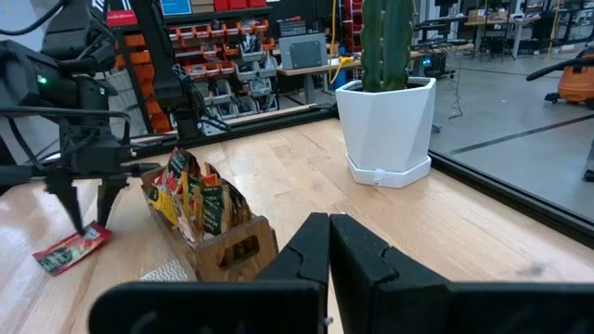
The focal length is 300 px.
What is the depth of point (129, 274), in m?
0.334
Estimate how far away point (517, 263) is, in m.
0.293
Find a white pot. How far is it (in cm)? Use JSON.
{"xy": [386, 119], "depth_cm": 40.1}
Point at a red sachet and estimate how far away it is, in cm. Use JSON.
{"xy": [57, 259], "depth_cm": 36.4}
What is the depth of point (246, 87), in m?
2.257
